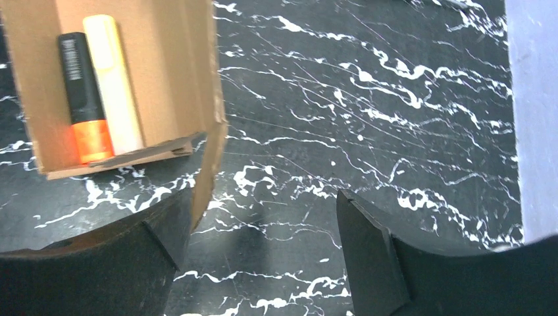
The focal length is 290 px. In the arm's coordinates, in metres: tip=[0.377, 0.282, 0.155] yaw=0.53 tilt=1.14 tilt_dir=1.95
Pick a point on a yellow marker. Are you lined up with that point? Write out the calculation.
Yellow marker: pixel (99, 24)
Going straight down, the gripper lands at: (226, 211)
Error right in the image ≈ -0.113 m
Error up in the image ≈ 0.142 m
Image right, in the arm's axes = (cos(yaw), sin(yaw)) = (cos(0.53), sin(0.53)) = (0.863, 0.506)
Image up, in the arm's axes = (-sin(yaw), cos(yaw)) = (-0.506, 0.863)
Move = error right · image right + error up · image up = -0.113 · (0.863, 0.506) + 0.142 · (-0.506, 0.863) = (-0.169, 0.065) m
Goal = tip + move = (0.377, 0.282) + (-0.169, 0.065) = (0.208, 0.347) m
Length of the move = √((-0.169)² + 0.065²) = 0.181 m
Lined up (within 0.02 m)? 0.181 ≥ 0.02, so no
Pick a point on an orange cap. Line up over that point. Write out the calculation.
Orange cap: pixel (91, 130)
Going straight down, the gripper lands at: (226, 211)
Error right in the image ≈ -0.114 m
Error up in the image ≈ 0.061 m
Image right, in the arm's axes = (cos(yaw), sin(yaw)) = (cos(0.53), sin(0.53)) = (0.863, 0.506)
Image up, in the arm's axes = (-sin(yaw), cos(yaw)) = (-0.506, 0.863)
Move = error right · image right + error up · image up = -0.114 · (0.863, 0.506) + 0.061 · (-0.506, 0.863) = (-0.129, -0.005) m
Goal = tip + move = (0.377, 0.282) + (-0.129, -0.005) = (0.248, 0.277) m
Length of the move = √((-0.129)² + (-0.005)²) = 0.129 m
Lined up to begin with (within 0.02 m)? 0.129 ≥ 0.02, so no
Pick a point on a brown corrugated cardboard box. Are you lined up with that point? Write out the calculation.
Brown corrugated cardboard box: pixel (159, 36)
Going straight down, the gripper lands at: (226, 211)
Error right in the image ≈ -0.070 m
Error up in the image ≈ 0.151 m
Image right, in the arm's axes = (cos(yaw), sin(yaw)) = (cos(0.53), sin(0.53)) = (0.863, 0.506)
Image up, in the arm's axes = (-sin(yaw), cos(yaw)) = (-0.506, 0.863)
Move = error right · image right + error up · image up = -0.070 · (0.863, 0.506) + 0.151 · (-0.506, 0.863) = (-0.137, 0.095) m
Goal = tip + move = (0.377, 0.282) + (-0.137, 0.095) = (0.240, 0.377) m
Length of the move = √((-0.137)² + 0.095²) = 0.167 m
Lined up (within 0.02 m)? 0.167 ≥ 0.02, so no
